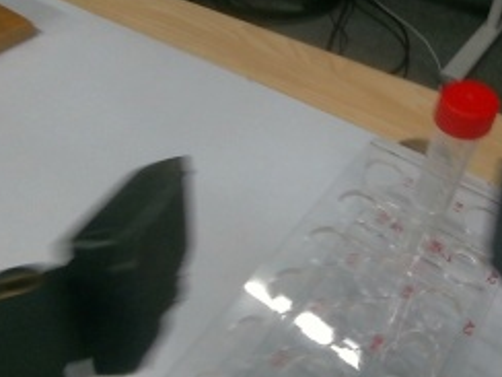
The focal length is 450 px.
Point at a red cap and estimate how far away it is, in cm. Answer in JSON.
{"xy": [468, 108], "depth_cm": 15.3}
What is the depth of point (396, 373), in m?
0.147
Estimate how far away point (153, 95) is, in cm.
36.1
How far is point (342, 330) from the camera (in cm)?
15.9
